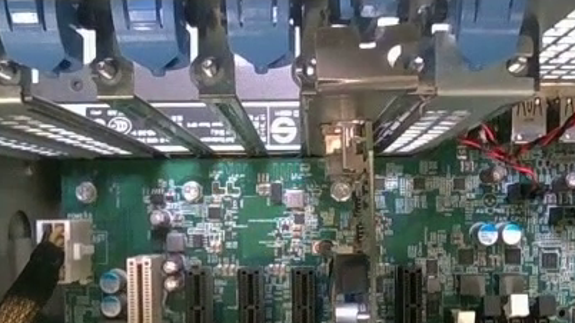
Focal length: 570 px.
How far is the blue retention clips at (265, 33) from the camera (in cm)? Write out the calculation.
Physical size: about 1.1 cm
Endpoints: (227, 35), (289, 33)
Size in the image = sqrt((289 - 227)^2 + (35 - 33)^2) = 62 px
Distance = focal length * physical size / size in the image = 570 * 1.1 / 62 = 10.1 cm
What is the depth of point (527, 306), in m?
0.21
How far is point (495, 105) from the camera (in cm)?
12.2
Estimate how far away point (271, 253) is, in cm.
22.2
